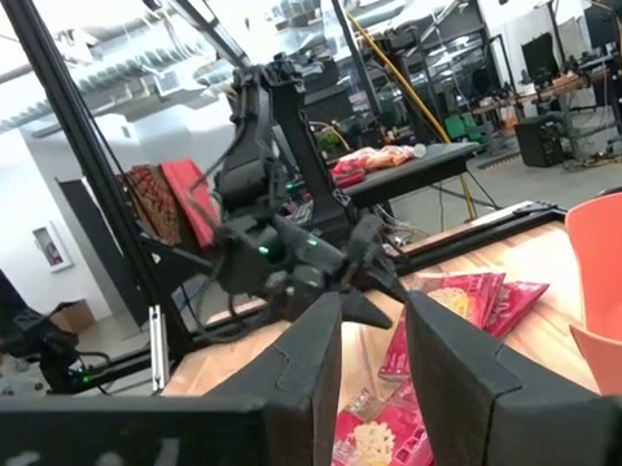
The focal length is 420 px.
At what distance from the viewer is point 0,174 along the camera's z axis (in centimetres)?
439.2

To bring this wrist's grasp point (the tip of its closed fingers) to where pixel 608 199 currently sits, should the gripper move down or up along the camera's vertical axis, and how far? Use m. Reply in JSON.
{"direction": "up", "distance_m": 0.052}

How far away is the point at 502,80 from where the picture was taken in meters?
4.832

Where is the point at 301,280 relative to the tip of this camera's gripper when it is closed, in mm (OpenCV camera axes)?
(-27, 30, 335)

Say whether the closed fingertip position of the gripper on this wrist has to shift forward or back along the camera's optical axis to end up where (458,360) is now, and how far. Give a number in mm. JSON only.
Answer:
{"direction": "back", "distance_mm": 40}

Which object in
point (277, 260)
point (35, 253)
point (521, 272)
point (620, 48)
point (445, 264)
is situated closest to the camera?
point (277, 260)

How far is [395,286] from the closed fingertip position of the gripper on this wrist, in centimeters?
38.7

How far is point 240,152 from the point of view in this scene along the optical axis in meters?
0.525

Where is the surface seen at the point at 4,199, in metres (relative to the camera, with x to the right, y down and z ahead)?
(-3.094, -0.335, 4.423)

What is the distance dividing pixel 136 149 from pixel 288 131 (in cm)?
456.4

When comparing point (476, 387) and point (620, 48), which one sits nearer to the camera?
point (476, 387)

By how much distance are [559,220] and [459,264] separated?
0.658ft

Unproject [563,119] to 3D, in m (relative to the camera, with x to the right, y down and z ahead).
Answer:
(2.392, -1.076, 3.824)

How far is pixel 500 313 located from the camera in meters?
0.466

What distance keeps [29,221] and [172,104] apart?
1.922 meters

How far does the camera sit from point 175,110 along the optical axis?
189.08 inches

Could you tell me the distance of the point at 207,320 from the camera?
0.877 meters

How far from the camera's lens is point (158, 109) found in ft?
15.633

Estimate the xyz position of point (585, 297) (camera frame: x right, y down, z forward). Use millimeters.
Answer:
(237, 55, 346)

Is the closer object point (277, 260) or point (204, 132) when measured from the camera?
point (277, 260)

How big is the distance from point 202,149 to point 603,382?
4.973 m

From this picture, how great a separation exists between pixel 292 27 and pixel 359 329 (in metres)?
4.357

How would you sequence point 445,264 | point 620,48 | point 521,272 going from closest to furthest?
point 521,272 < point 445,264 < point 620,48

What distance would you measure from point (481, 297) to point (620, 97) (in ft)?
13.631

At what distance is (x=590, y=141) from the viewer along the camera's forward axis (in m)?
3.695

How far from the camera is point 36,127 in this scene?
4.398 metres

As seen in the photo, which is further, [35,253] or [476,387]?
[35,253]
